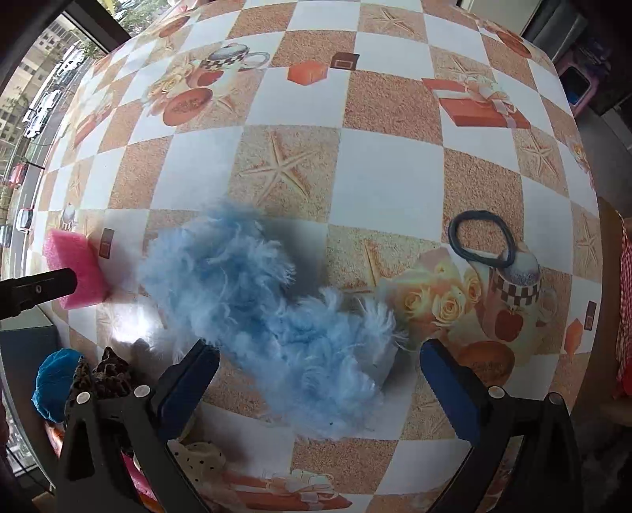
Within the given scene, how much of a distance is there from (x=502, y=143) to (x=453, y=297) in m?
0.127

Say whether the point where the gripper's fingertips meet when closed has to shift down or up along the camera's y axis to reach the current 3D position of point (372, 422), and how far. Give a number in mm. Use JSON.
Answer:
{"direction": "down", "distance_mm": 57}

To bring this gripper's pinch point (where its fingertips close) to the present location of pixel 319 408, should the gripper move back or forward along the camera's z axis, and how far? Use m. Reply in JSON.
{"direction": "back", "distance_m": 0.021}

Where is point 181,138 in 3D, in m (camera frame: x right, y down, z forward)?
(-0.109, -0.104, 0.150)

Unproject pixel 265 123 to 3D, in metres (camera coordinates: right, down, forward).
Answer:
(-0.036, -0.100, 0.143)

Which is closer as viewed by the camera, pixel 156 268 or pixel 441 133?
pixel 156 268

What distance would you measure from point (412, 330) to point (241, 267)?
99 mm

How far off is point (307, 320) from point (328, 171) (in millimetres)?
87

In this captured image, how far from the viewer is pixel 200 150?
0.147m

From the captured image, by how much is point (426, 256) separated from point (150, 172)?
211 millimetres

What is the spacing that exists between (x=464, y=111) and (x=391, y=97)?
0.059 meters

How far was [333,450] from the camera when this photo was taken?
128mm

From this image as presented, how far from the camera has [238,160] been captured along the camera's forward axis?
0.470 ft

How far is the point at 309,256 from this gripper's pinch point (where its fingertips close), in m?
0.045

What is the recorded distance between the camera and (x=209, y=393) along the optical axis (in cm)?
13.7

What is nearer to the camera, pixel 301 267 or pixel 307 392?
pixel 307 392

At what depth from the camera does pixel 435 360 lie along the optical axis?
95 mm

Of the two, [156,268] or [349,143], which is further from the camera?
[349,143]

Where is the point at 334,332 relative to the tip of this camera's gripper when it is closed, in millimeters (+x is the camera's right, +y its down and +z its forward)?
(6, -7, -17)

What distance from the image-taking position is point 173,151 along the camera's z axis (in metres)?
0.150

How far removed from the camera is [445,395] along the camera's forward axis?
0.081m

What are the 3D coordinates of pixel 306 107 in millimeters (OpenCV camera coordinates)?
(-9, -112, 141)

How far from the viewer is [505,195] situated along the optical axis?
12.5cm

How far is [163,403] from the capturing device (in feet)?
0.203

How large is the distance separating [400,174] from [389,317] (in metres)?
0.084
